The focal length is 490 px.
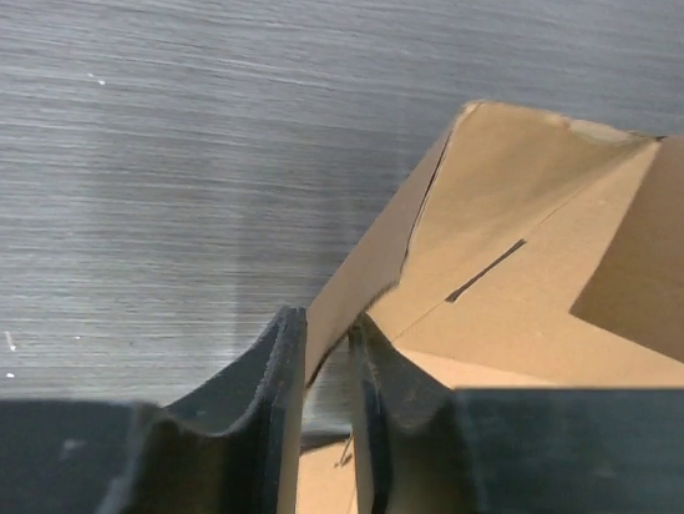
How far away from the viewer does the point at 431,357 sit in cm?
29.8

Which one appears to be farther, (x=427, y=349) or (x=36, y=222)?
(x=427, y=349)

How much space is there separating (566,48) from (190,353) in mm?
315

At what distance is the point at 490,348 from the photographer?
30.4 cm

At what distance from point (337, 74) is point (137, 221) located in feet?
0.471

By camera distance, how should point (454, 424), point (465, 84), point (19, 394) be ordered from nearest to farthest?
point (454, 424) → point (19, 394) → point (465, 84)

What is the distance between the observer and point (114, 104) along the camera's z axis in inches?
10.29

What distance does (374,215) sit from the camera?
11.81 inches

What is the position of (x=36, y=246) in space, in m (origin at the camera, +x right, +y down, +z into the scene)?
(-0.160, -0.006, 0.252)

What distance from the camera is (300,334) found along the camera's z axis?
0.120 metres

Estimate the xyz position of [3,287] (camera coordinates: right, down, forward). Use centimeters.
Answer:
(-17.5, 1.6, 24.8)

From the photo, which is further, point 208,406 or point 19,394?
point 19,394

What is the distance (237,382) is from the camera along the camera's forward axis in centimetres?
8.7

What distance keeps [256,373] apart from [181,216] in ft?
0.650

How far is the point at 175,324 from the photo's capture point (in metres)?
0.270

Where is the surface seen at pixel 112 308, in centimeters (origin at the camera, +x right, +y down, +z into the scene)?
(-12.4, 2.8, 26.2)

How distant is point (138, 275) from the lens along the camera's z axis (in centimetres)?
26.5

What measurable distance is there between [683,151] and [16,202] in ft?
0.947

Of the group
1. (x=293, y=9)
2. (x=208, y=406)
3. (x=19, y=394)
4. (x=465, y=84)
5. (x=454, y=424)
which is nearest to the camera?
(x=454, y=424)

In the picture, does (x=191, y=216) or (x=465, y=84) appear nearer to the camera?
(x=191, y=216)

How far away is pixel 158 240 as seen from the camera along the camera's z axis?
268mm

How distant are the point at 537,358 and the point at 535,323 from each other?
0.096 ft

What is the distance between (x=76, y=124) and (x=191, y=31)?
80mm
